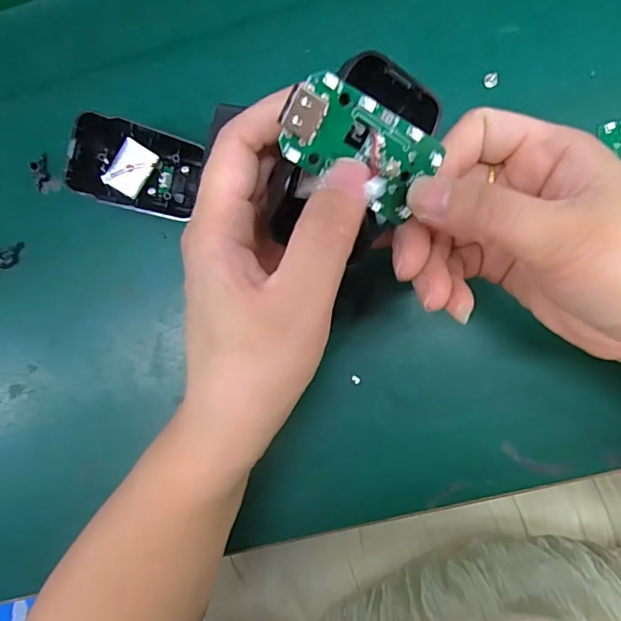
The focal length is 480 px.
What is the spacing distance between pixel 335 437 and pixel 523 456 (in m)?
0.104

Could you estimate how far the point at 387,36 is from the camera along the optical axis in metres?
0.268

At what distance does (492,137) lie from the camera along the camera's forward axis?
184 mm

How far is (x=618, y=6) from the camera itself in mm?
263

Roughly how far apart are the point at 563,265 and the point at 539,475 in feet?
0.514

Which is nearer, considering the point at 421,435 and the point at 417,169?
the point at 417,169

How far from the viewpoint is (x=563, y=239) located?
15.8cm

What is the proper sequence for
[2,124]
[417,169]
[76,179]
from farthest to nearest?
[2,124], [76,179], [417,169]

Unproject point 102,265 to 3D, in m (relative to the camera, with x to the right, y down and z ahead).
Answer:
(-0.129, -0.028, 0.299)

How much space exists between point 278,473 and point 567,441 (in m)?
0.161

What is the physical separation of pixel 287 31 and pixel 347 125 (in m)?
0.156

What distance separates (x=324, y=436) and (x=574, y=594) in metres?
0.136

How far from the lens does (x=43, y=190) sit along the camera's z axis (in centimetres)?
28.9

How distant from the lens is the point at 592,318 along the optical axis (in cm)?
17.1

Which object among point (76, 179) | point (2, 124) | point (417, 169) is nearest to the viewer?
point (417, 169)

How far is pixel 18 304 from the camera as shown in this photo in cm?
29.4

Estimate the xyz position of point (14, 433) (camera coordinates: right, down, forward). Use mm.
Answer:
(-180, 75, 294)

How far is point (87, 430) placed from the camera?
29.5cm

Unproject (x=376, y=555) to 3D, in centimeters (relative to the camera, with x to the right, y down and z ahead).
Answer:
(3.9, 14.3, 28.2)

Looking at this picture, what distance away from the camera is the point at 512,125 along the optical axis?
0.597ft

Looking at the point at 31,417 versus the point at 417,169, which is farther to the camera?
the point at 31,417

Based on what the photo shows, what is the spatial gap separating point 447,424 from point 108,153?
0.238 meters

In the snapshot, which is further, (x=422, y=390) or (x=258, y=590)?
(x=258, y=590)
